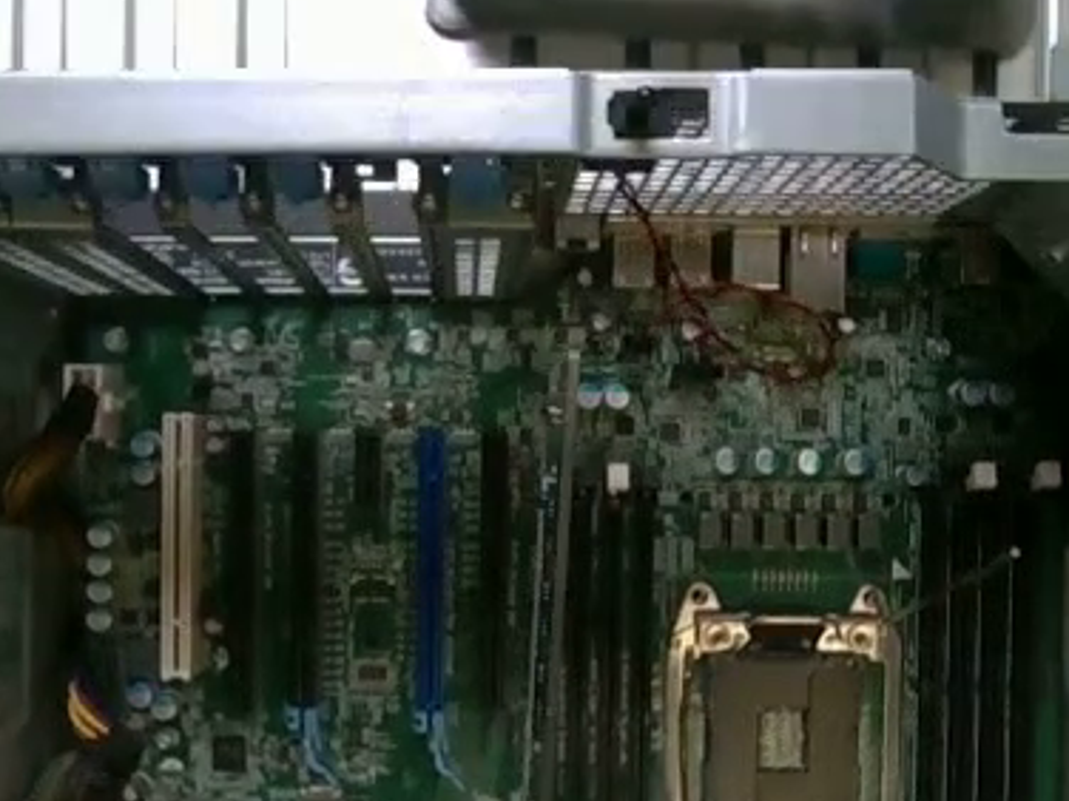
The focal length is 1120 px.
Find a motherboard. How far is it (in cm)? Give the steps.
Pixel: (609, 589)
Edge pixels: (123, 686), (1055, 654)
Apparent size = sqrt((1055 - 123)^2 + (686 - 654)^2) = 933 px
Physical size ≈ 30.7 cm
Distance from the camera = focal length * physical size / apparent size = 1120 * 30.7 / 933 = 36.9 cm
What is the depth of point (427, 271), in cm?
32.1
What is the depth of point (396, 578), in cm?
37.3
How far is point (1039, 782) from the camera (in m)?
0.37
